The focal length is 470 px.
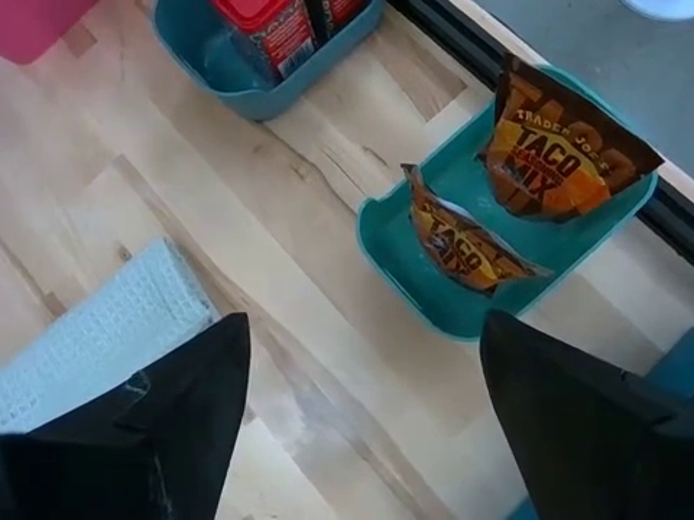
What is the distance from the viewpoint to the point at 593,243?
25.3 centimetres

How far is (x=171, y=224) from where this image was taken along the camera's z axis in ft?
1.138

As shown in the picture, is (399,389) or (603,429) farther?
(399,389)

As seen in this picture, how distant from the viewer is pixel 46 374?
31.5 cm

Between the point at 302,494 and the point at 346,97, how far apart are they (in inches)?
10.93

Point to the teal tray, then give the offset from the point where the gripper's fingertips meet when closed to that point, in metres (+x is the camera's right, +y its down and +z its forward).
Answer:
[414, 275], offset (0.038, -0.008, 0.211)

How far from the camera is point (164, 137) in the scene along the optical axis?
360 mm

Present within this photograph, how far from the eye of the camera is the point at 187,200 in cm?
34.9

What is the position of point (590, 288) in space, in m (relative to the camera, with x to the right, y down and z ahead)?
(0.156, 0.018, 0.305)

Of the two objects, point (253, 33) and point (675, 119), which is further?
point (675, 119)

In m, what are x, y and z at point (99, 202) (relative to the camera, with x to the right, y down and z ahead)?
(-0.192, -0.044, 0.357)

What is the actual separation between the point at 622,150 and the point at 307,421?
0.778 ft

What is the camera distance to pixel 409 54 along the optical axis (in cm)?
34.6

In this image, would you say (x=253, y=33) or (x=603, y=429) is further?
(x=253, y=33)

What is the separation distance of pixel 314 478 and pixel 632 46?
368 millimetres

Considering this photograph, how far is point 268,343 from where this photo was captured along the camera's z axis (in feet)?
1.063

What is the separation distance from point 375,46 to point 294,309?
204mm

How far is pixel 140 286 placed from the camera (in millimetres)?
314
